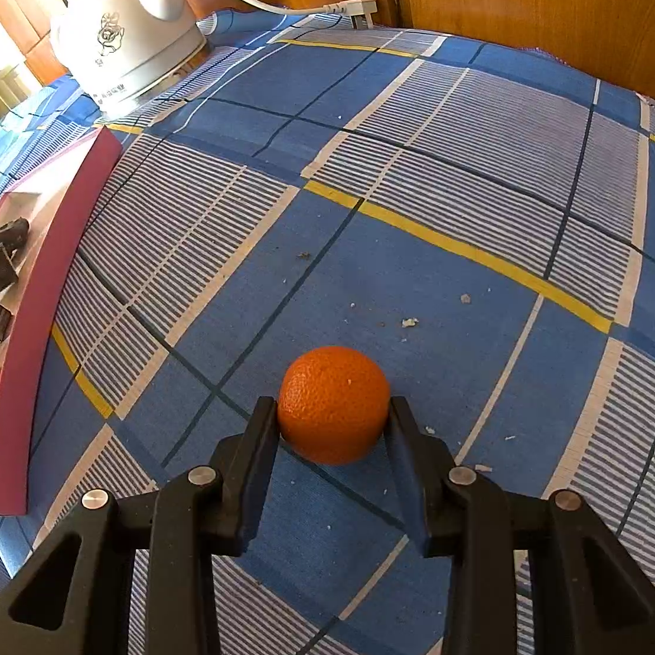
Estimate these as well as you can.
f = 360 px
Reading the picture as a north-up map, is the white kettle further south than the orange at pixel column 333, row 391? No.
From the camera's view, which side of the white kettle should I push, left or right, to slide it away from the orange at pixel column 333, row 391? Right.
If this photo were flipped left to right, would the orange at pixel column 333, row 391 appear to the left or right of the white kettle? Left.
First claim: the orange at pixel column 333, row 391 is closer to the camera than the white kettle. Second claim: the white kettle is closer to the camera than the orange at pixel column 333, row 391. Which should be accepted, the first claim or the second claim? The first claim.
